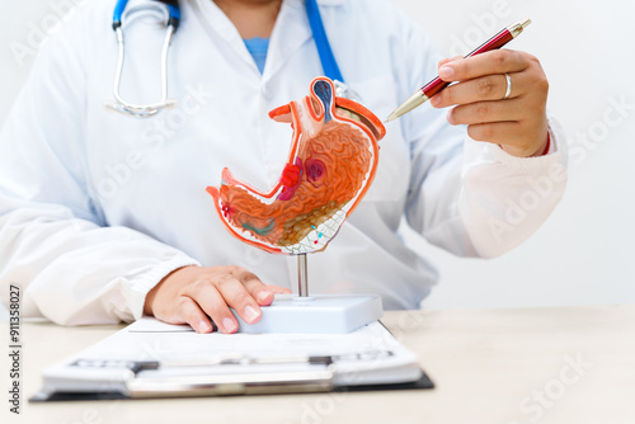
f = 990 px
Is the red pen barrel bigger than the pen, or the other way around? Answer in a sentence. Comparing the real dimensions of the red pen barrel and the pen, the bigger is the pen.
Measure longest side of the model support rod. In inches, please. Answer in a sentence. The estimate for the length of the model support rod is 1.3 in.
Grasp planning: width of the model support rod in inches? Answer in a sentence. Side to side, the width of the model support rod is about 0.3 in.
Depth to the anatomical stomach model, please. In inches, please. Answer in a sentence. Looking through the camera, the anatomical stomach model is about 28.5 in away.
How far from the red pen barrel at x=478, y=51 is the printed form on clipboard at x=230, y=364 in inches? Answer in a sentence. distance from the printed form on clipboard at x=230, y=364 to the red pen barrel at x=478, y=51 is roughly 12.3 in
So how far away from us is the red pen barrel in this picture in inches? Answer in a sentence. The estimated depth of the red pen barrel from the camera is 29.3 in.
distance from camera to the model support rod in inches? Answer in a sentence. The depth of the model support rod is 29.1 in.
